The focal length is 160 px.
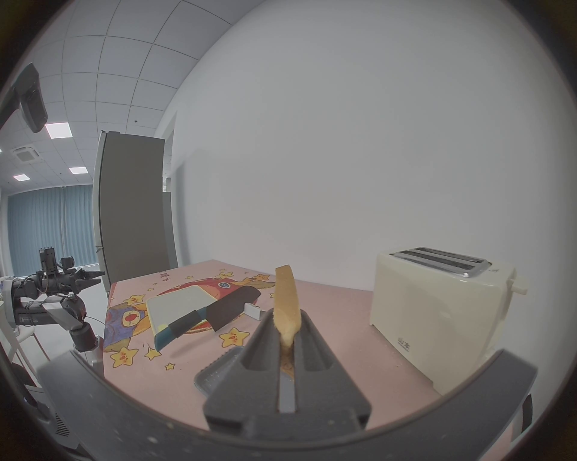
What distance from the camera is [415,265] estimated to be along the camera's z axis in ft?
0.580

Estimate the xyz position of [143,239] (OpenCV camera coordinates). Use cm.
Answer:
(-100.9, 6.3, 85.0)

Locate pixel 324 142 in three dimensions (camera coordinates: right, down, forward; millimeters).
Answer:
(120, -286, 458)

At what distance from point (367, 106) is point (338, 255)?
47.5cm

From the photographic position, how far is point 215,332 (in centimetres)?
28.1

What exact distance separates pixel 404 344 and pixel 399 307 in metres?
0.062

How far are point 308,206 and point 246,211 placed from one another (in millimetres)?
314

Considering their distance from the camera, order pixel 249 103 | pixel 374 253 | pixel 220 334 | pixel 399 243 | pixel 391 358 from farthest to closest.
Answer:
pixel 249 103, pixel 374 253, pixel 399 243, pixel 220 334, pixel 391 358

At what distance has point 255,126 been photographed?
2.034 feet

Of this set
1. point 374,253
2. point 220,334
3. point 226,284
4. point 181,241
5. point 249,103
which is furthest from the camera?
point 181,241

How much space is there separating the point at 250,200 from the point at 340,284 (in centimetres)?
49.4

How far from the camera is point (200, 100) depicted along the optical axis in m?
0.957

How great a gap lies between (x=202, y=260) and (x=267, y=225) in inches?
27.60

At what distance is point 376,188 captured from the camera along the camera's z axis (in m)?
0.387

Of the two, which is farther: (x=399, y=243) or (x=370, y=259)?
(x=370, y=259)

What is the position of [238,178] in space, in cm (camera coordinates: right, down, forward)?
(-23.4, -24.9, 70.7)

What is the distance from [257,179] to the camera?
0.639 m

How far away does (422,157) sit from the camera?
303 millimetres

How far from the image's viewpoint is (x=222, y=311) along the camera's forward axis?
30.4 centimetres

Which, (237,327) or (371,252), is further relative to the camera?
(371,252)

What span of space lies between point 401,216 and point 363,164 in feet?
0.590

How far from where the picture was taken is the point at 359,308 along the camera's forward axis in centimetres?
34.3

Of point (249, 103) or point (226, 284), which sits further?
point (249, 103)
